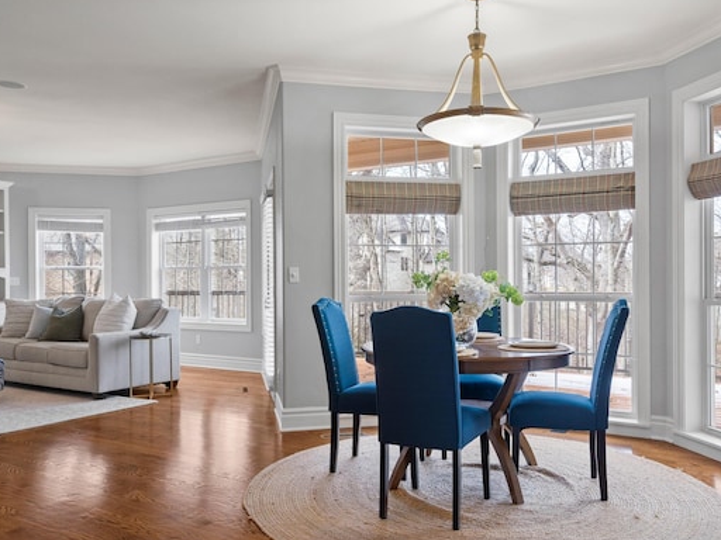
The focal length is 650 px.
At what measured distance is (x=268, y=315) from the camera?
6.49 m

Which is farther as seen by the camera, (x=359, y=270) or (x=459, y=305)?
(x=359, y=270)

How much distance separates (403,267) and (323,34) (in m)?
1.86

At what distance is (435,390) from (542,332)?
234 cm

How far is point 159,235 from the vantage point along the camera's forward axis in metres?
8.47

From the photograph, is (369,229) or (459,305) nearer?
(459,305)

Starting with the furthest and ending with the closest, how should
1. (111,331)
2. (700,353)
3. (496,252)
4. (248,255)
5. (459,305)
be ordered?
(248,255)
(111,331)
(496,252)
(700,353)
(459,305)

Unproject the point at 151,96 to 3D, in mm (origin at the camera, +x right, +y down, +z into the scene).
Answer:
(-1702, -1418, 5335)

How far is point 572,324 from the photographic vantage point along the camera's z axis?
4.71 meters

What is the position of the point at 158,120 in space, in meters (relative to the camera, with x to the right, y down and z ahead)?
(-1.89, -1.40, 6.12)

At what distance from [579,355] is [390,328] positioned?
2.48 meters

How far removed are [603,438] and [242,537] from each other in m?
1.68

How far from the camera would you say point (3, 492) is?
3332mm

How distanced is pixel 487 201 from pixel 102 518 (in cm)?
334

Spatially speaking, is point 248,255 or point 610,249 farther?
point 248,255

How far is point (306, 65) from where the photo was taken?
454 centimetres

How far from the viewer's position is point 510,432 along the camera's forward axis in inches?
142

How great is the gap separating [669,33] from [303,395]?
134 inches

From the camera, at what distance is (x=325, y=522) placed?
2.84m

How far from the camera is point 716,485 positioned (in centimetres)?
327

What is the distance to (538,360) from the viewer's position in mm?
2964

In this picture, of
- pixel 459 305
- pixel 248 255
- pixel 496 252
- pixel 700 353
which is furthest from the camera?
pixel 248 255

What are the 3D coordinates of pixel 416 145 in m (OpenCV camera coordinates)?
(0.43, -0.97, 5.02)
